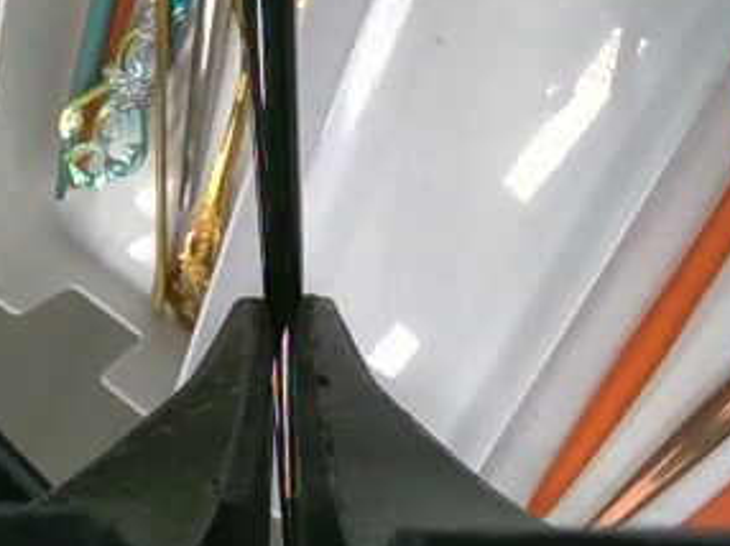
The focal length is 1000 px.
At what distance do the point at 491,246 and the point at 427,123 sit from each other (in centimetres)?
3.4

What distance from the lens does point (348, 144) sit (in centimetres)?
25.6

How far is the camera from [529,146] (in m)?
0.231

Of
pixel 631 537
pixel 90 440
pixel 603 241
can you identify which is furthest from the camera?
pixel 90 440

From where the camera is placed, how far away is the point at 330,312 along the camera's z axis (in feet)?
0.438

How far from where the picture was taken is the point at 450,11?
0.226m

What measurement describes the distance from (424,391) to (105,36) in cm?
13.0

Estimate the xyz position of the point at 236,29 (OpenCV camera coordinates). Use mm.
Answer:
(-33, -63, 254)

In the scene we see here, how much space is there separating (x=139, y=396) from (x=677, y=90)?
0.171m

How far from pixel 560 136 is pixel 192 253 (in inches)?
4.70

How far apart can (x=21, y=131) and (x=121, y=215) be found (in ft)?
0.136

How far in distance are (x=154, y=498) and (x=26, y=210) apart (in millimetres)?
245

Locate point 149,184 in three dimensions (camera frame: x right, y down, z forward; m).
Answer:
(-0.064, -0.026, 0.293)

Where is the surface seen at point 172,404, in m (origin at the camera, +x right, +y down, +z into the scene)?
(-0.019, 0.013, 0.100)

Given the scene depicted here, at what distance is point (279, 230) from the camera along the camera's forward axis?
138mm

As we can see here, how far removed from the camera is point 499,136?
23.4cm

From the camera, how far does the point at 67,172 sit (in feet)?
0.975

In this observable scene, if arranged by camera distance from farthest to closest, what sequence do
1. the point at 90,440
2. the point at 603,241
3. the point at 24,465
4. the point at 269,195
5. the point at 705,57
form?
1. the point at 24,465
2. the point at 90,440
3. the point at 603,241
4. the point at 705,57
5. the point at 269,195

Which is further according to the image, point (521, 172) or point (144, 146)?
point (144, 146)

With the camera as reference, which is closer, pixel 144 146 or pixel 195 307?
pixel 144 146

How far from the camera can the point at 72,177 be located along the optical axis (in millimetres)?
283

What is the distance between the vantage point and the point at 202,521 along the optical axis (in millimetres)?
71

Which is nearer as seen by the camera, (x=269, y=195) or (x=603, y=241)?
(x=269, y=195)
